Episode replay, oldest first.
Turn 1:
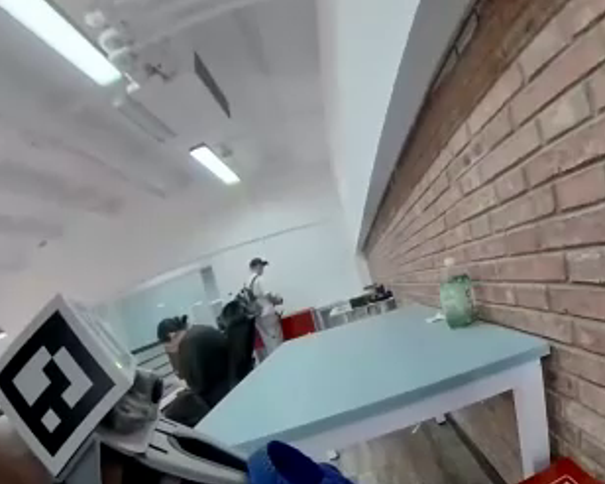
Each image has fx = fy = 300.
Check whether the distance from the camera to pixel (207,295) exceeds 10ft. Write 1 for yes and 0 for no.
1

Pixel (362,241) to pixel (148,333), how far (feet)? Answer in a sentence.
The Euclidean distance from pixel (362,241) to pixel (148,333) measures 14.1ft.

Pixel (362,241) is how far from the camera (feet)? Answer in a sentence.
The camera sees pixel (362,241) at a depth of 11.5ft.

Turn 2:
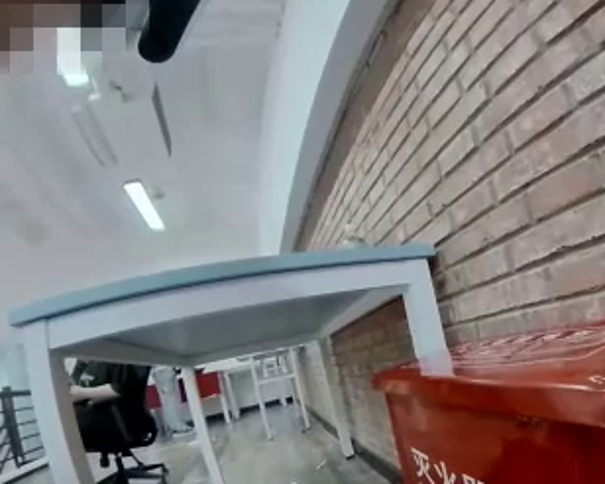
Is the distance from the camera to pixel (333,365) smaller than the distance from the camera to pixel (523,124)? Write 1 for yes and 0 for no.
0

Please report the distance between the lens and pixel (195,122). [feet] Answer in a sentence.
Pixel (195,122) lies at roughly 10.9ft from the camera.

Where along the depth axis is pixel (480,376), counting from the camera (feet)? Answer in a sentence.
The depth of pixel (480,376) is 0.6ft.

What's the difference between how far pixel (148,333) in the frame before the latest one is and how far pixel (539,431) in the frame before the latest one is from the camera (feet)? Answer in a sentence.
Pixel (148,333) in the frame before the latest one sits deeper in the scene than pixel (539,431) in the frame before the latest one, by 16.5ft.

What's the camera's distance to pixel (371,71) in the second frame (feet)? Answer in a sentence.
The range from the camera to pixel (371,71) in the second frame is 3.1ft.

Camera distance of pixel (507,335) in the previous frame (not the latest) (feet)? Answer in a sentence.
Along the camera's viewing axis, pixel (507,335) in the previous frame (not the latest) is 1.8ft out.

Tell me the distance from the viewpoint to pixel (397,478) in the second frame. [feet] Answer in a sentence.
Judging by eye, pixel (397,478) in the second frame is 2.8ft from the camera.

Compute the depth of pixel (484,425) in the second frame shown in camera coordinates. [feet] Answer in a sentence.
From the lens, pixel (484,425) in the second frame shown is about 0.5ft away.

